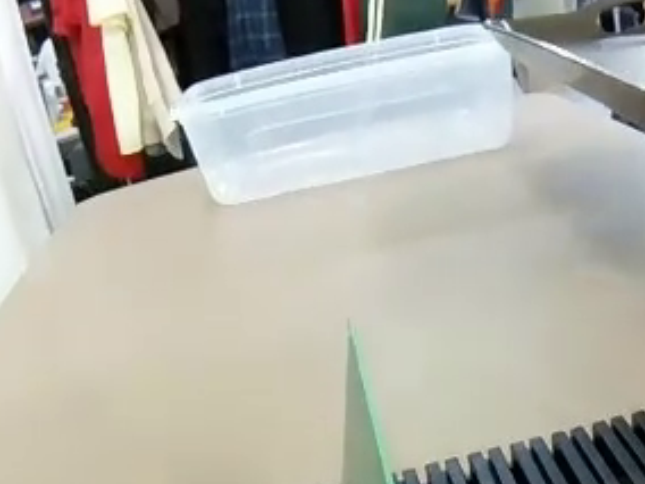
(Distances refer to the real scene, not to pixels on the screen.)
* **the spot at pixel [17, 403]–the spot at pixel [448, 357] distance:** 25.8 cm
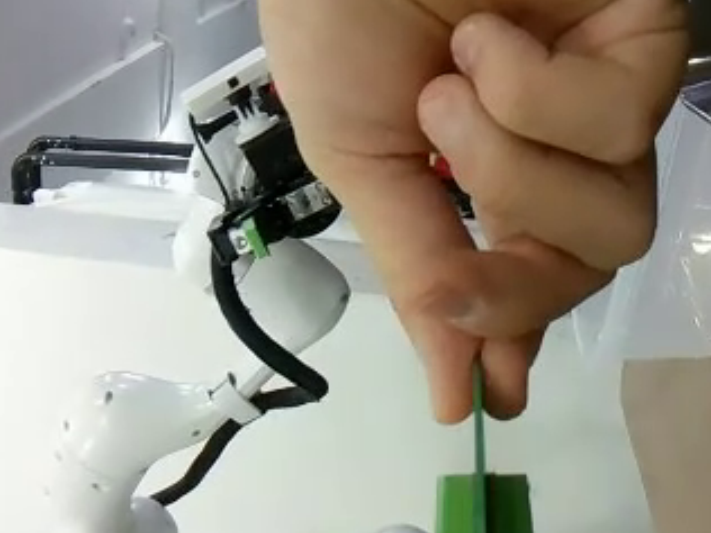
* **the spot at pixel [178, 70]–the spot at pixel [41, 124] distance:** 162.0 cm
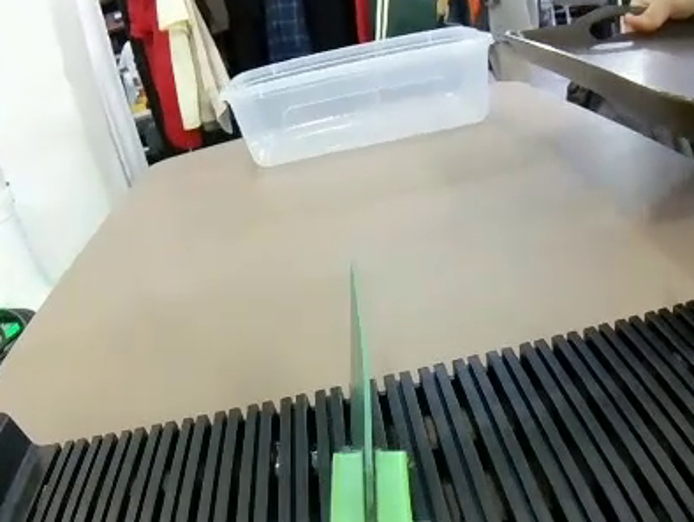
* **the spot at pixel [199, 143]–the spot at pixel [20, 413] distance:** 179.9 cm
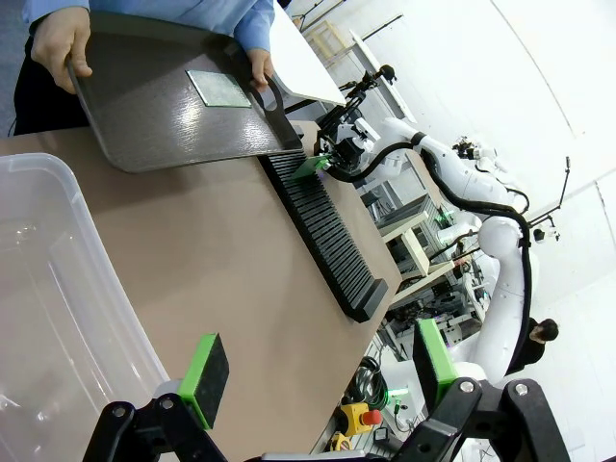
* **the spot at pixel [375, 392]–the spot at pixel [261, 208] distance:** 63.5 cm
